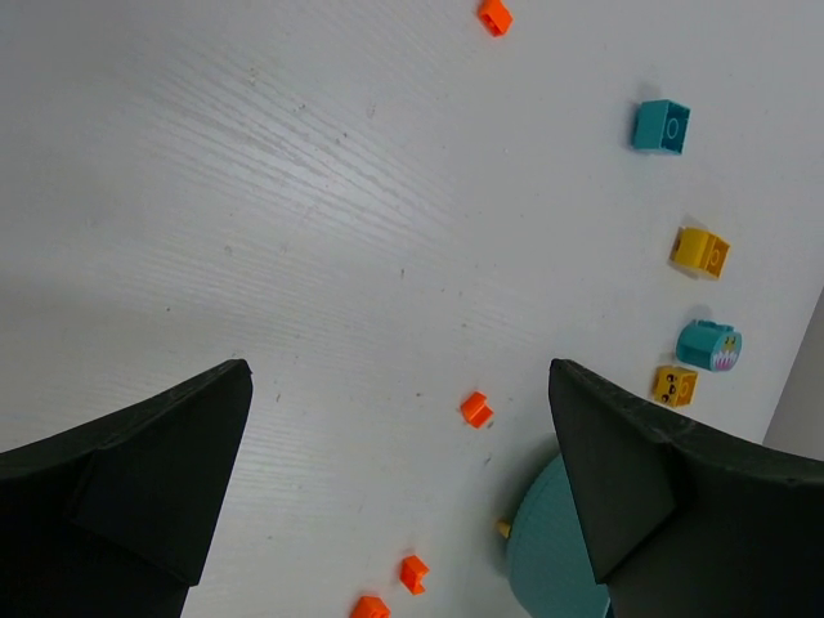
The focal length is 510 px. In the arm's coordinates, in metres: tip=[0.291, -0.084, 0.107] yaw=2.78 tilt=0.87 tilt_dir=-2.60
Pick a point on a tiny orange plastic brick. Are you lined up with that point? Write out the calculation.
Tiny orange plastic brick: at (413, 569)
Going straight down, the gripper lands at: (275, 310)
Error right in the picture ≈ 0.074 m
Error up in the picture ≈ -0.176 m
Picture right, in the arm's axes = (cos(yaw), sin(yaw)) = (cos(2.78), sin(2.78)) = (-0.935, 0.354)
Picture up, in the arm's axes = (-sin(yaw), cos(yaw)) = (-0.354, -0.935)
Move = error right × picture right + error up × picture up = 0.074 × (-0.935, 0.354) + (-0.176) × (-0.354, -0.935) = (-0.007, 0.191) m
Goal = tip + move = (0.291, -0.084) + (-0.007, 0.191) = (0.284, 0.107) m
Distance to move = √((-0.007)² + 0.191²) = 0.191 m
Lined up (within 0.02 m)? 0.191 ≥ 0.02, so no
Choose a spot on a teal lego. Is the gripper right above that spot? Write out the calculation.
Teal lego: at (662, 121)
Going straight down, the gripper lands at: (275, 310)
Error right in the picture ≈ 0.262 m
Error up in the picture ≈ 0.095 m
Picture right, in the arm's axes = (cos(yaw), sin(yaw)) = (cos(2.78), sin(2.78)) = (-0.935, 0.354)
Picture up, in the arm's axes = (-sin(yaw), cos(yaw)) = (-0.354, -0.935)
Move = error right × picture right + error up × picture up = 0.262 × (-0.935, 0.354) + 0.095 × (-0.354, -0.935) = (-0.279, 0.004) m
Goal = tip + move = (0.291, -0.084) + (-0.279, 0.004) = (0.012, -0.080) m
Distance to move = √((-0.279)² + 0.004²) = 0.279 m
Lined up (within 0.02 m)? 0.279 ≥ 0.02, so no
